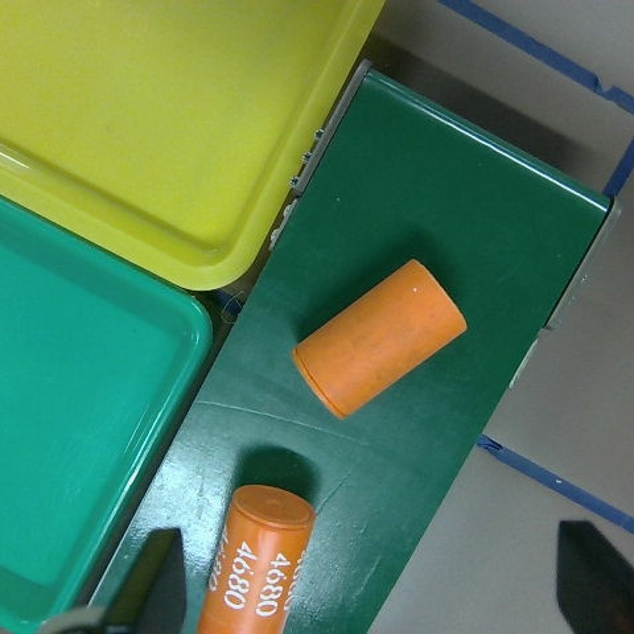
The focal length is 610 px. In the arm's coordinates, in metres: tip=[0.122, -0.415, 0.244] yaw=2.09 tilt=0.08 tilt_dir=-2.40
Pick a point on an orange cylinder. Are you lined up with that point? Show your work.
Orange cylinder: pixel (404, 320)
Spot straight below the gripper: (350, 417)
Error right in the picture: about 0.028 m
Error up in the picture: about 0.051 m
Picture right, in the arm's axes = (cos(yaw), sin(yaw)) = (cos(2.09), sin(2.09)) = (-0.496, 0.868)
Picture up, in the arm's axes = (-sin(yaw), cos(yaw)) = (-0.868, -0.496)
Move = error right * picture right + error up * picture up = 0.028 * (-0.496, 0.868) + 0.051 * (-0.868, -0.496) = (-0.058, -0.001) m
Target = tip + move = (0.122, -0.415) + (-0.058, -0.001) = (0.064, -0.416) m
Length of the move = sqrt((-0.058)^2 + (-0.001)^2) = 0.058 m
Lined up (within 0.02 m)? 0.058 >= 0.02, so no
